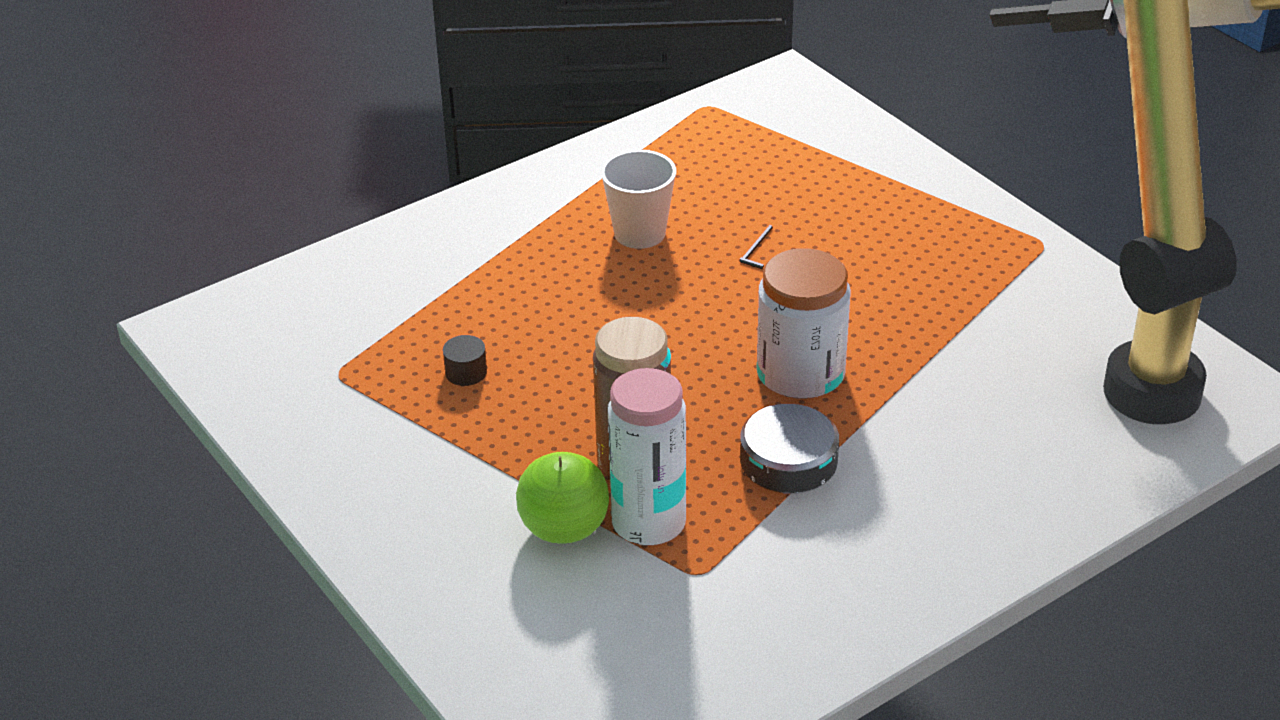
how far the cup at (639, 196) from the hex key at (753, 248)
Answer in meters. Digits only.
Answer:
0.13
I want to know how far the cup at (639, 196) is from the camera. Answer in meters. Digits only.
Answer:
1.92
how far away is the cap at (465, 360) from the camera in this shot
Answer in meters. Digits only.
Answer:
1.80
